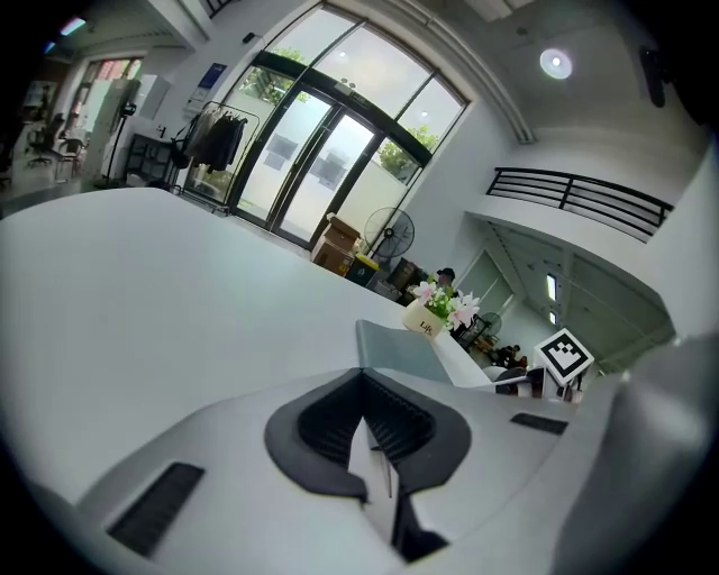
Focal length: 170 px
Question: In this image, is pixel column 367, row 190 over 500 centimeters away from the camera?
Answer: No.

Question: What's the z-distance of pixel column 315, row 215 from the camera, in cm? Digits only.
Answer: 271

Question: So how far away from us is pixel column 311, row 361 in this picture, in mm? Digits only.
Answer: 198

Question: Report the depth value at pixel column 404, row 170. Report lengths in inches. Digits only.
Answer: 105

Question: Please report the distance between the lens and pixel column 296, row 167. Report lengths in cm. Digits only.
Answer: 227

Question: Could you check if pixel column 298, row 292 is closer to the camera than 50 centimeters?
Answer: Yes.

